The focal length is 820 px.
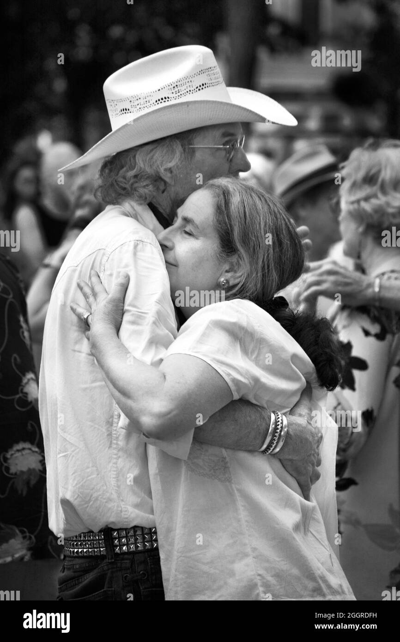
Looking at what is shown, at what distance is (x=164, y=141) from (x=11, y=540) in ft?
4.94

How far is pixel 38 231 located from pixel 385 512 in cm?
563

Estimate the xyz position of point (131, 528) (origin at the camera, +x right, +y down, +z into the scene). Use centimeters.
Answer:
(-18, 54, 212)

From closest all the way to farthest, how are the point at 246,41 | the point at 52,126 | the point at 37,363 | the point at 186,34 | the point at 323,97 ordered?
the point at 37,363
the point at 246,41
the point at 186,34
the point at 52,126
the point at 323,97

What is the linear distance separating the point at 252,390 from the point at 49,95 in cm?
1472

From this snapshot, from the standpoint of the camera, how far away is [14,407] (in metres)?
2.96

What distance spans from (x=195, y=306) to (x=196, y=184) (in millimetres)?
423

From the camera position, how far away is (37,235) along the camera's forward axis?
821cm

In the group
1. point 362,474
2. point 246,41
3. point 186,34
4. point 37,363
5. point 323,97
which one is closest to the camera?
point 362,474

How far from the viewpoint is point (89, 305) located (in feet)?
6.96

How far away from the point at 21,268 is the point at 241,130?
16.0 feet

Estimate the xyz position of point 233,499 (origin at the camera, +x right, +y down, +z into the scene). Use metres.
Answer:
(0.09, 0.45, 2.10)

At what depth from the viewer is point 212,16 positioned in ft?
44.5

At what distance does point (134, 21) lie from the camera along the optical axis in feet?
44.6

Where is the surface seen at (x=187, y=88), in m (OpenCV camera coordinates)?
(-0.04, -0.70, 2.45)

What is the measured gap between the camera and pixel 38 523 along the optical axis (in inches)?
117

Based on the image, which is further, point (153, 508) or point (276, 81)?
point (276, 81)

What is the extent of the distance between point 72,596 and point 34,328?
291 cm

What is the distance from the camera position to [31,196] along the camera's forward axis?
30.1 ft

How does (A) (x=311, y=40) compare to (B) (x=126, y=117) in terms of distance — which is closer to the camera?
(B) (x=126, y=117)

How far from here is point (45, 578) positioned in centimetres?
300

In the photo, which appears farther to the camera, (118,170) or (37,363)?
(37,363)

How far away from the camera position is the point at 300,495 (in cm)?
221
